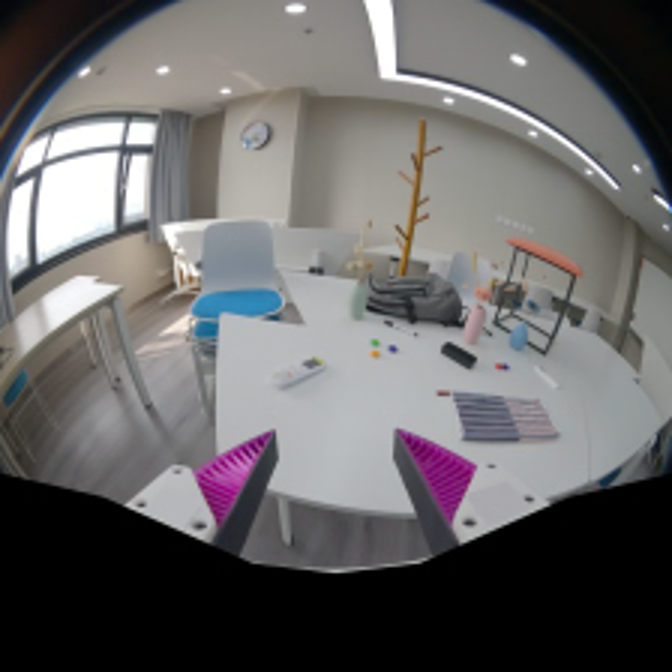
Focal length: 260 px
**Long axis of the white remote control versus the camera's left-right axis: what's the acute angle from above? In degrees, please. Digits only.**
42

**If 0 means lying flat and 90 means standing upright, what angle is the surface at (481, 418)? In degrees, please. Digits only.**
1

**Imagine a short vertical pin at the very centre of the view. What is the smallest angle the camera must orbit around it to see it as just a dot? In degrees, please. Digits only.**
61

